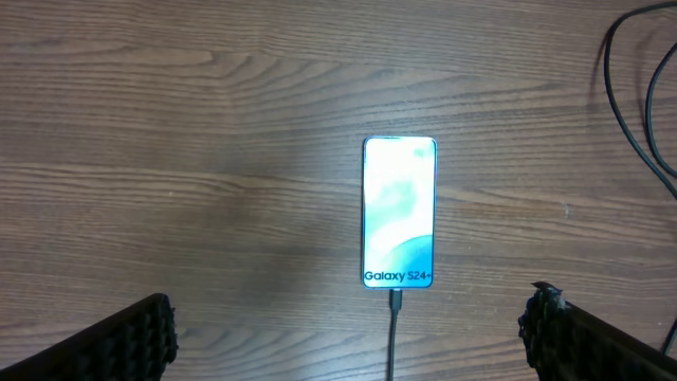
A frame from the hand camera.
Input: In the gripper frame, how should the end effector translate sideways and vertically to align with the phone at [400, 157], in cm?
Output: right by 6.3 centimetres, down by 5.2 centimetres
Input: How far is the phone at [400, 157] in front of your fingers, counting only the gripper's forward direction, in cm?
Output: 26.3 centimetres
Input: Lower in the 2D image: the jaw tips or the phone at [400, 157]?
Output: the jaw tips
